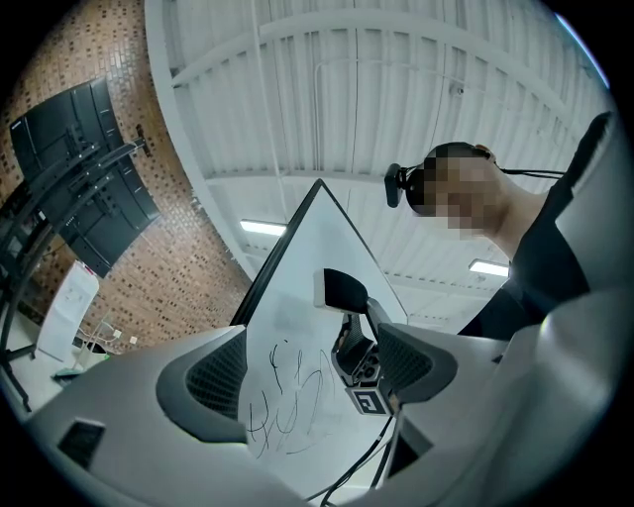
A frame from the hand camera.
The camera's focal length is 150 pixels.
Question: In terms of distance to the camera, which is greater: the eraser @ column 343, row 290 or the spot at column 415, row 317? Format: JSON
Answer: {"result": "spot at column 415, row 317"}

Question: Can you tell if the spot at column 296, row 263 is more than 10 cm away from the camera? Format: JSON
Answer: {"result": true}

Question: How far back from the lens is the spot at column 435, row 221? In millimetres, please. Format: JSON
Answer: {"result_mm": 1565}

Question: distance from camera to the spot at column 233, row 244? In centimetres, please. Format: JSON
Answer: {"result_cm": 269.9}

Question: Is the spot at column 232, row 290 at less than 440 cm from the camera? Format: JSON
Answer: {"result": true}

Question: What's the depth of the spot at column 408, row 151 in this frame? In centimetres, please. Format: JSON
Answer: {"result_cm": 114.0}

